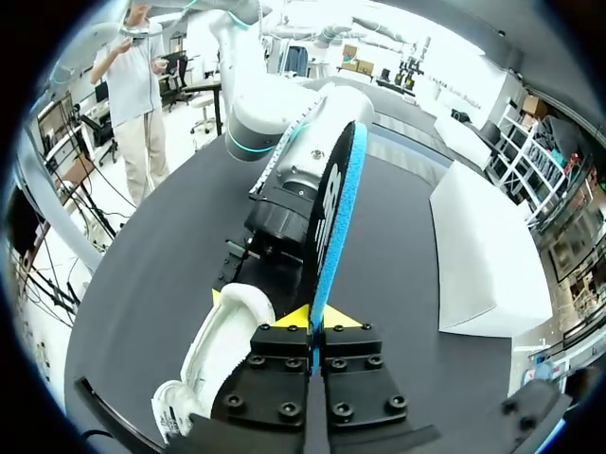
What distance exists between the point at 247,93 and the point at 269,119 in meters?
0.054

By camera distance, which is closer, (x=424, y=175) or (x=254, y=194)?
(x=254, y=194)

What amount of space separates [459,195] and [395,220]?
0.163 meters

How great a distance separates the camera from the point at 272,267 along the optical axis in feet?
1.010

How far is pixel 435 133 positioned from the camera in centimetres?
99.4

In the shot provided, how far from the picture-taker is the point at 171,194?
0.358 meters

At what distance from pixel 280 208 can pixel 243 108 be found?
0.162 metres

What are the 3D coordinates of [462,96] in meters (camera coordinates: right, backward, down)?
(2.529, -2.138, -2.372)

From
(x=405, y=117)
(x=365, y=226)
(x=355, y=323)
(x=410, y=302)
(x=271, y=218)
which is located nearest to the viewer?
(x=355, y=323)

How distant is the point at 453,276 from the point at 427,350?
0.467ft

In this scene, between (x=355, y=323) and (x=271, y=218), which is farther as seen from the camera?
(x=271, y=218)

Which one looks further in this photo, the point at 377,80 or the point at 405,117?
the point at 377,80

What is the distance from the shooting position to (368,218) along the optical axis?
409 mm

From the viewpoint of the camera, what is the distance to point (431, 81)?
2243mm

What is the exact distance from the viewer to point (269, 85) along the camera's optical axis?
8.40 inches

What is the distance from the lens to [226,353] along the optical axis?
183 mm

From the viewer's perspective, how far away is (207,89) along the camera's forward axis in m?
1.054

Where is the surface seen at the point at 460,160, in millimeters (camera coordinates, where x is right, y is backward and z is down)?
(793, -839, -402)

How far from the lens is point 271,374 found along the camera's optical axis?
6.1 cm

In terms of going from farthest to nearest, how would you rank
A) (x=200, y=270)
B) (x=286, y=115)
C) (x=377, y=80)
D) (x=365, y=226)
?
(x=377, y=80)
(x=365, y=226)
(x=200, y=270)
(x=286, y=115)

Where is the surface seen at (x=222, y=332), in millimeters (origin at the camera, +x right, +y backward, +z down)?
(-110, -190, 115)

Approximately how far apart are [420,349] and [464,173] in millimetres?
395

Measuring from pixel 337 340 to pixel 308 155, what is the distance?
20.2 cm
